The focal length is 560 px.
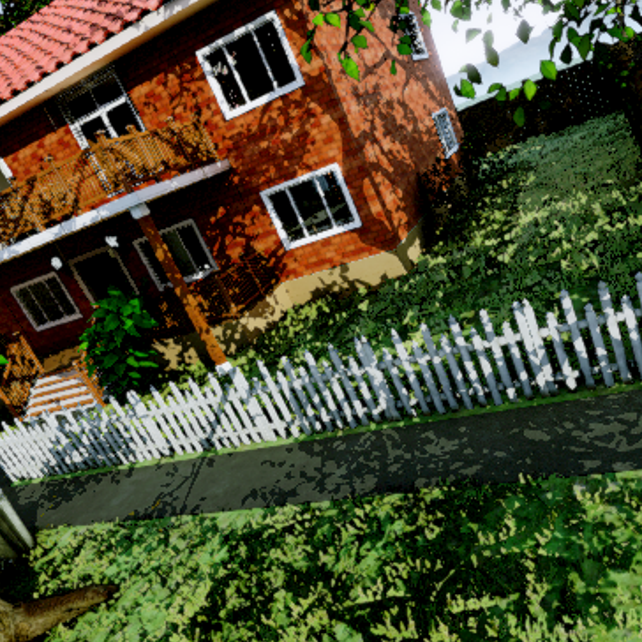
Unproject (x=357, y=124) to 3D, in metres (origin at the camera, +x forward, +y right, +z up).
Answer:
(11.75, 0.81, 4.11)

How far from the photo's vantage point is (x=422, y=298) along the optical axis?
10702mm

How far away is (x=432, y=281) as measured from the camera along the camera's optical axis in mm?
11501

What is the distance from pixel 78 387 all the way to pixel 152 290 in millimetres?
2977

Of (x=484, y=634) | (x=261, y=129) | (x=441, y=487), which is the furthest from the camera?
(x=261, y=129)

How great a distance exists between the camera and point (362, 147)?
11722 millimetres

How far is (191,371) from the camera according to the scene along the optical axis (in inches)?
503

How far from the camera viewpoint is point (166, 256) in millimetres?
10868

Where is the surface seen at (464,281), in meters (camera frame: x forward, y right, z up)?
(10.52, 2.78, 0.77)

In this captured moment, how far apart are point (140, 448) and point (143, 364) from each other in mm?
2650

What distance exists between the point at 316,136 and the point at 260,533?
814 cm

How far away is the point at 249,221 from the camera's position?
43.3 feet

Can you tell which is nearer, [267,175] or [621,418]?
[621,418]

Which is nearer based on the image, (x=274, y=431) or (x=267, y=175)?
(x=274, y=431)

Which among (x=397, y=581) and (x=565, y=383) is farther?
(x=565, y=383)

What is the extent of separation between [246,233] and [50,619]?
8779mm

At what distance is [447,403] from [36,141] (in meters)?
12.5

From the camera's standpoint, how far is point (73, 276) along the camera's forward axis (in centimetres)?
1621

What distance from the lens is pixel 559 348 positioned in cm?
588

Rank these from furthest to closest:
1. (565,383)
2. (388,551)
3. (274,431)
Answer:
(274,431) > (565,383) > (388,551)

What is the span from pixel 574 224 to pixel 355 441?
6325 mm

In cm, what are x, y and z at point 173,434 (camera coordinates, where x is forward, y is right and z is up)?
(1000, -243, -192)

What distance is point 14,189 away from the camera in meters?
11.5
